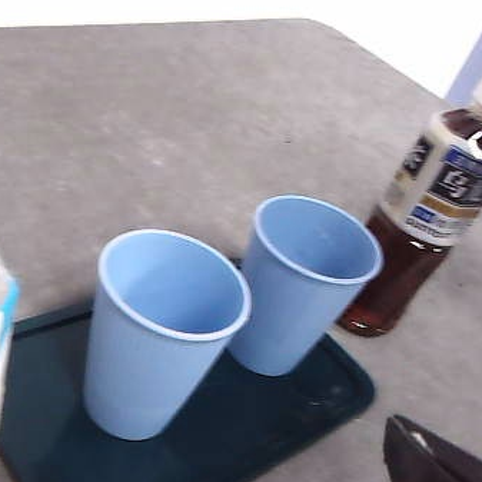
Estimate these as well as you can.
(1) So is the blue cup at [172, 302] left of the fingers, or right of them?
Solution: right
(2) What is the remaining forward travel for the fingers to reach the dark bottle at [454, 166]?
Solution: 29.5 centimetres
(3) Quick one: depth of the blue cup at [172, 302]?
Solution: 39.5 centimetres
(4) Checking alignment with the dark bottle at [454, 166]: does the arm go left or right?
Solution: right
